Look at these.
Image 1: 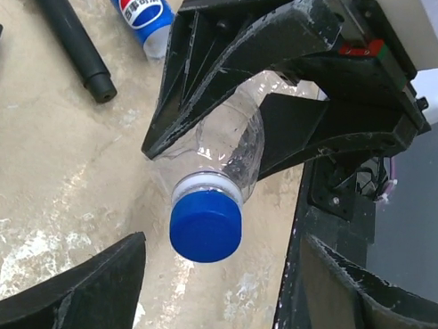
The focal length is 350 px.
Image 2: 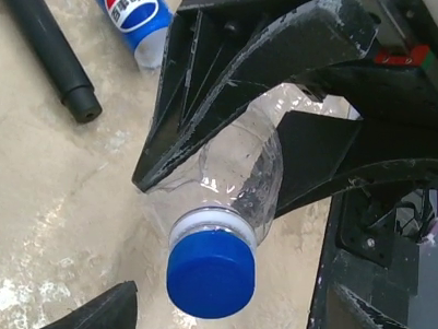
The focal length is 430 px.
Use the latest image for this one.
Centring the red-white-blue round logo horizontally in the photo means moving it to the right.
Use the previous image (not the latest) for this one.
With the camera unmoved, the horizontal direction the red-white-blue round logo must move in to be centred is right.
